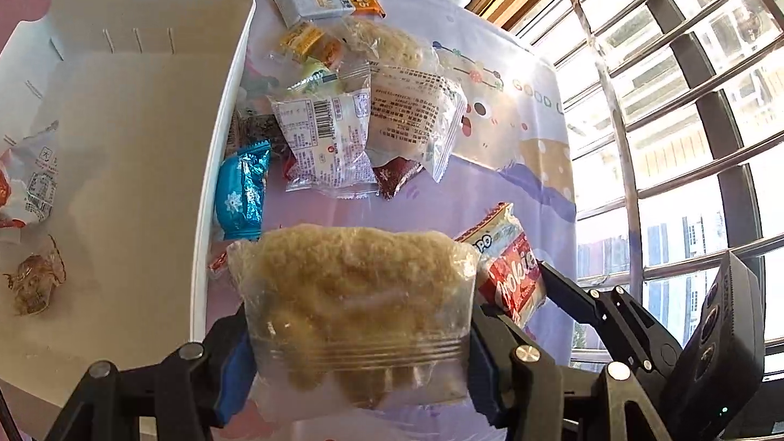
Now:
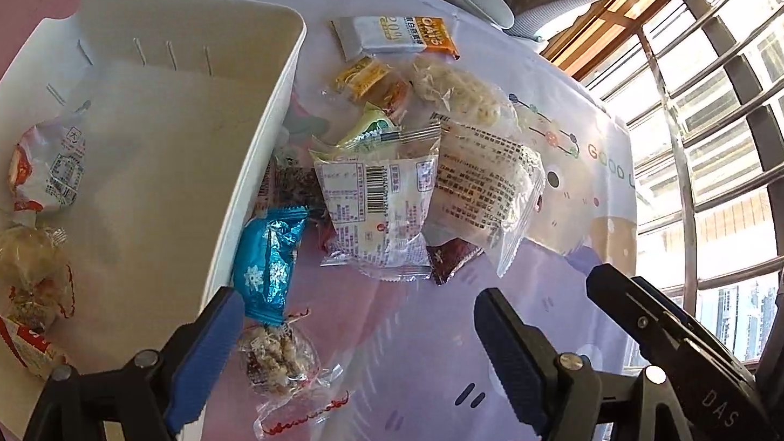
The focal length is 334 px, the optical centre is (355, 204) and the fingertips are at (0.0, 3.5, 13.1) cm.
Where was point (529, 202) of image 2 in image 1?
[453, 120]
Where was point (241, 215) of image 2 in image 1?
[216, 164]
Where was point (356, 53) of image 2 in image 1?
[295, 20]
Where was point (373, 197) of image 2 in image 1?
[322, 125]
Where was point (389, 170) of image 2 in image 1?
[331, 102]
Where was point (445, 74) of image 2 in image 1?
[372, 29]
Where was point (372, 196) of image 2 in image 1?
[321, 124]
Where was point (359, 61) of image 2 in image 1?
[298, 27]
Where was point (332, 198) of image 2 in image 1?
[289, 130]
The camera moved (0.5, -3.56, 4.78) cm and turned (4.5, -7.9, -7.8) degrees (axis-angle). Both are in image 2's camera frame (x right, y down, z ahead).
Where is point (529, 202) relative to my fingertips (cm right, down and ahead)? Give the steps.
Same point in image 1: (453, 120)
Lens distortion: too large to triangulate
Depth ≈ 21.8 cm
Right of the camera ≈ 12.5 cm
Down from the camera ≈ -0.2 cm
Offset = (right, down, depth) - fingertips = (12.5, -0.2, 21.8) - (0.0, 3.5, 13.1) = (12.5, -3.7, 8.7) cm
Is that point where the fingertips would close? no
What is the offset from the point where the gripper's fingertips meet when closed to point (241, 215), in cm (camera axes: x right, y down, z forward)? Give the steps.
Same point in image 1: (216, 164)
Lens distortion: too large to triangulate
Depth ≈ 18.1 cm
Right of the camera ≈ -6.4 cm
Down from the camera ≈ 0.6 cm
Offset = (right, down, depth) - fingertips = (-6.4, 0.6, 18.1) - (0.0, 3.5, 13.1) = (-6.4, -2.9, 5.0) cm
Is that point where the fingertips would close? no
